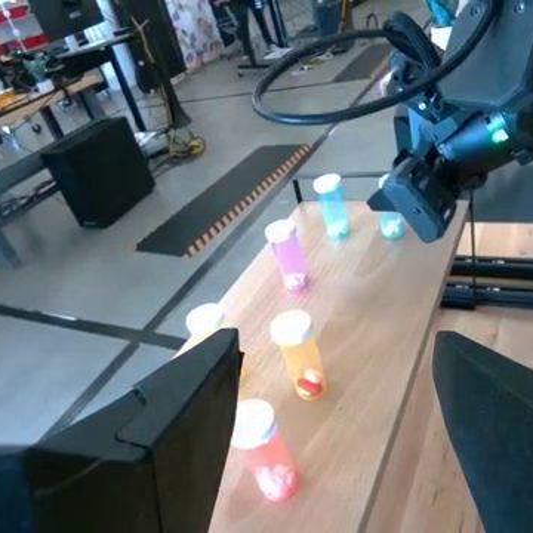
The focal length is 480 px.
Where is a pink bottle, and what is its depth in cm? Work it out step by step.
Pixel: (280, 230)
Endpoints: (277, 220), (298, 290)
Apparent size = sqrt((298 - 277)**2 + (290 - 220)**2) = 73 px
True size ~ 6.7 cm
Distance from the camera = focal length * true size / apparent size = 480 * 6.7 / 73 = 44.1 cm
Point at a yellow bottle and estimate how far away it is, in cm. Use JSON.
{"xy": [290, 327], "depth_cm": 30.3}
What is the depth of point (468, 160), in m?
0.327
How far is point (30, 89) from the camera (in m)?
3.353
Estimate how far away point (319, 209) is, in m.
0.554
